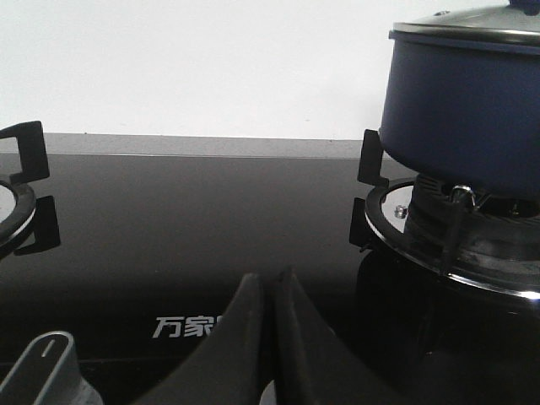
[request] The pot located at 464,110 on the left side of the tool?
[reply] no
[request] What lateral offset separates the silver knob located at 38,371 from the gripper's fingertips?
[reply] 3.4 in to the left
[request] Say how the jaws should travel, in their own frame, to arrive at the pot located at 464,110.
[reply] 4.4 in to the right / 1.1 in up / 5.5 in forward
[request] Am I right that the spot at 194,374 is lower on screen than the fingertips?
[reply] yes
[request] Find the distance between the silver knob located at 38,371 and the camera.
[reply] ~6.2 in
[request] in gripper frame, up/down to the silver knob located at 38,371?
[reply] 1.9 in down
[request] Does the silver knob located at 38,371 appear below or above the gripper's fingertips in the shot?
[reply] below
